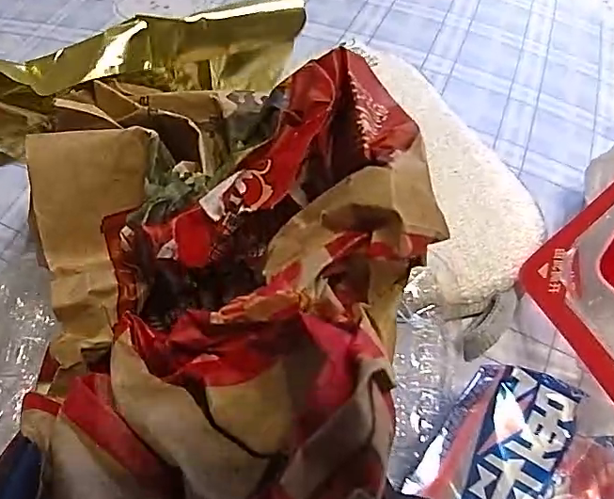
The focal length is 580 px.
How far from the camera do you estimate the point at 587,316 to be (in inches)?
7.88

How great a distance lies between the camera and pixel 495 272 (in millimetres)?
224

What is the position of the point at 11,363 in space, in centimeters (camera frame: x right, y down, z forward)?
(-12.0, 4.7, 21.3)

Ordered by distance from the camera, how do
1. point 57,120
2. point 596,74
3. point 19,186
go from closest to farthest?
point 57,120 → point 19,186 → point 596,74

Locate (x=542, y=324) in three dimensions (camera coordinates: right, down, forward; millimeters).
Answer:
(100, 29, 228)

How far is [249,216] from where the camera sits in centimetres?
11.3

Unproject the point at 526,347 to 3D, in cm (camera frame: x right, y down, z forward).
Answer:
(9.1, 3.8, 22.3)

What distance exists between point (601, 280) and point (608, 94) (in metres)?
0.16

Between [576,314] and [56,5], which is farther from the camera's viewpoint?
[56,5]

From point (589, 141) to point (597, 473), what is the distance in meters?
0.18

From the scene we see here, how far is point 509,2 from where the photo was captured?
1.178 feet

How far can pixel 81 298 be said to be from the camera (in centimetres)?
12.4

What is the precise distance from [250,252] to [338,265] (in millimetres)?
20

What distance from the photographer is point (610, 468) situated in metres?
0.17

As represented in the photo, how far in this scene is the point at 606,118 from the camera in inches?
11.70

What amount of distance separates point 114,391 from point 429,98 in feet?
0.76

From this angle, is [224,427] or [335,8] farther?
[335,8]

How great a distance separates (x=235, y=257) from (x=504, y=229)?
0.513ft

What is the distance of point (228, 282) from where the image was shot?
4.42 inches

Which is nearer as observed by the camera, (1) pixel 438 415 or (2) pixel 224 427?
(2) pixel 224 427

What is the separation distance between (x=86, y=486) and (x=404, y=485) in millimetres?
109

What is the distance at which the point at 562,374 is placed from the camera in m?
0.22

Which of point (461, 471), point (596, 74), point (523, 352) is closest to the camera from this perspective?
point (461, 471)
